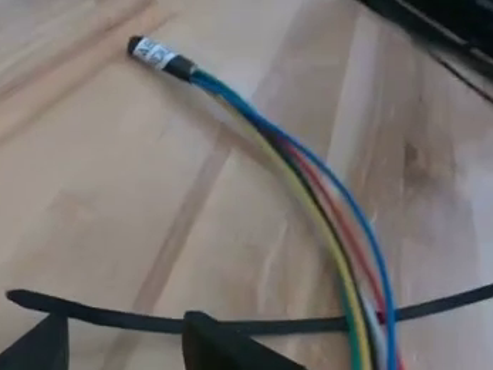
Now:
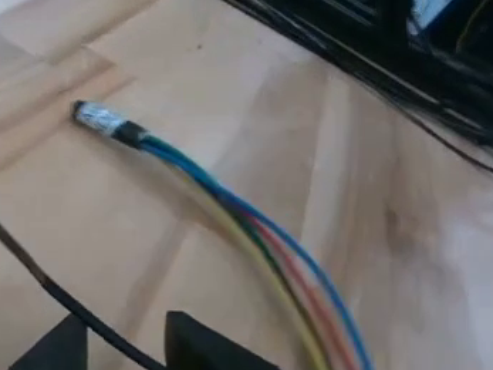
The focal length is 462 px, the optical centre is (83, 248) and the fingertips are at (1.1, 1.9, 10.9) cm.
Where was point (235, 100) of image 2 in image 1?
[266, 35]
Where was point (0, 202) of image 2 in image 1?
[61, 128]
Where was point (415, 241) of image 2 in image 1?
[430, 172]
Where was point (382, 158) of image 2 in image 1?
[405, 96]
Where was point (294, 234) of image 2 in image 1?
[323, 158]
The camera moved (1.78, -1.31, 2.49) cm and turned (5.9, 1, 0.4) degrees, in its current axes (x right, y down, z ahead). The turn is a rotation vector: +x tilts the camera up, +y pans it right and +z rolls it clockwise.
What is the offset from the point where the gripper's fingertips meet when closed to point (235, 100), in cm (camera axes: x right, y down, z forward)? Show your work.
Match in image 1: (266, 35)
Lens distortion: small, but the shift is too small to rely on once the turn is undone
Depth ~ 25.6 cm
Right of the camera = (x - centre x) * depth / focal length = (235 - 83) * 25.6 / 462 = 8.4 cm
Down from the camera = (y - centre y) * depth / focal length = (100 - 248) * 25.6 / 462 = -8.2 cm
Offset = (right, down, depth) - fingertips = (8.4, -8.2, 25.6) - (1.1, 1.9, 10.9) = (7.3, -10.1, 14.7) cm
If I closed now, would that point be between the fingertips? no
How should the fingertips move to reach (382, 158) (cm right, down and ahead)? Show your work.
Match in image 1: (405, 96)
Lens distortion: small, but the shift is too small to rely on once the turn is undone
Depth ~ 28.0 cm
Right of the camera ~ 18.3 cm
Down from the camera ~ -5.5 cm
Offset = (right, down, depth) - fingertips = (18.3, -5.5, 28.0) - (1.1, 1.9, 10.9) = (17.2, -7.4, 17.1) cm
If I closed now, would that point be between the fingertips? no
